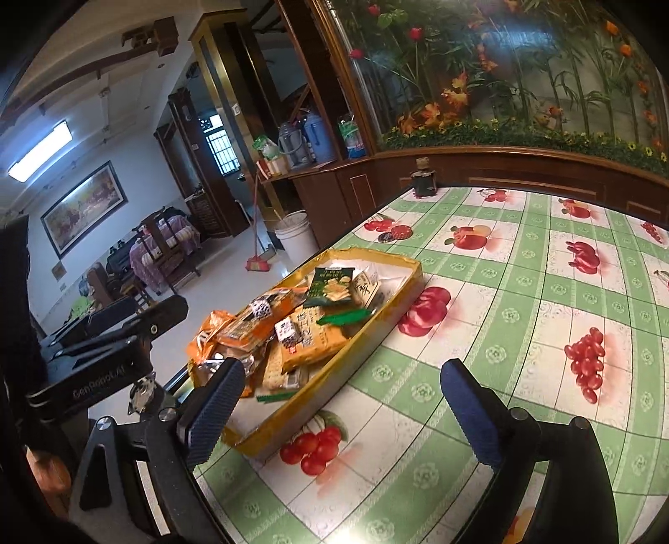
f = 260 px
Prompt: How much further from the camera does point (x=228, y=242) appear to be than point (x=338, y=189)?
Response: 202 centimetres

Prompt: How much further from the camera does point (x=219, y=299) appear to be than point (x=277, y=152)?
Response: 41 centimetres

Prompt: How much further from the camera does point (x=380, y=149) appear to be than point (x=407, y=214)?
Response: 81 centimetres

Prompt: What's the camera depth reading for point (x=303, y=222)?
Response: 193 centimetres

